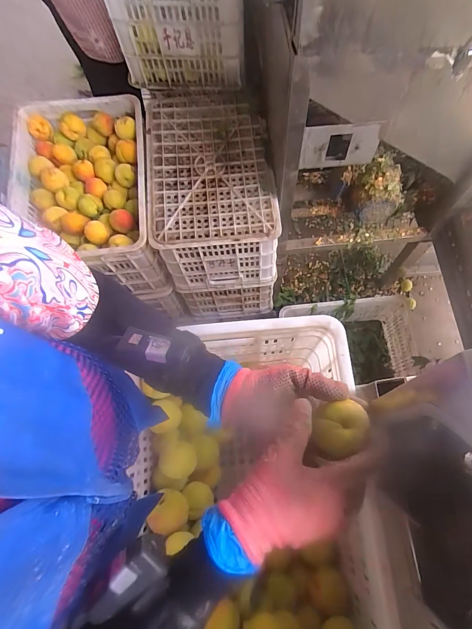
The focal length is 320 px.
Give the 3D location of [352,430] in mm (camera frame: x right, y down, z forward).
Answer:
(114, 113, 285)

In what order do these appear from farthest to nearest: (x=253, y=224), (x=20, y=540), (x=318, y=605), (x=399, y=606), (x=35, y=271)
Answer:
(x=253, y=224)
(x=318, y=605)
(x=399, y=606)
(x=35, y=271)
(x=20, y=540)

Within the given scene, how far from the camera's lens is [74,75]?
2.256 metres

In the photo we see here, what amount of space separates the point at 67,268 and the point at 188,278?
73.7cm

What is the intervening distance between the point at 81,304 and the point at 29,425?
14.1 centimetres

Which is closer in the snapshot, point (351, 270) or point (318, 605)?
point (318, 605)

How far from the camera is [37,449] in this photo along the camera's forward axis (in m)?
0.209

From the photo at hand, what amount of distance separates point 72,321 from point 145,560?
216mm

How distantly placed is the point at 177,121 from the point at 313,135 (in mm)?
448

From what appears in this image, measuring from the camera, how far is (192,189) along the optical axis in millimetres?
920

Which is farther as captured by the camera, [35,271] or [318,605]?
[318,605]

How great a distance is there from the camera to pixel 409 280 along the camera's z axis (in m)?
1.514

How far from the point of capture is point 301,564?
20.58 inches

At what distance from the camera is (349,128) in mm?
733

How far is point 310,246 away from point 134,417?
3.081ft

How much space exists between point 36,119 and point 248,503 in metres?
1.210

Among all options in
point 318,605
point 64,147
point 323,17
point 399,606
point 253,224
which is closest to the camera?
point 399,606

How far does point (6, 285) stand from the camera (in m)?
0.234

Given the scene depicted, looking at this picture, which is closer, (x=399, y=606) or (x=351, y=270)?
(x=399, y=606)

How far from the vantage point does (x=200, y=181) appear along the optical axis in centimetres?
92.4

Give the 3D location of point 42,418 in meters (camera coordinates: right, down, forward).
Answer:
(-0.125, 0.071, 0.221)

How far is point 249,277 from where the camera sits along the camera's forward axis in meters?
1.058

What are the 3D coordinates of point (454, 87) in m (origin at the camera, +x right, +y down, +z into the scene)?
(0.457, -0.461, 0.650)
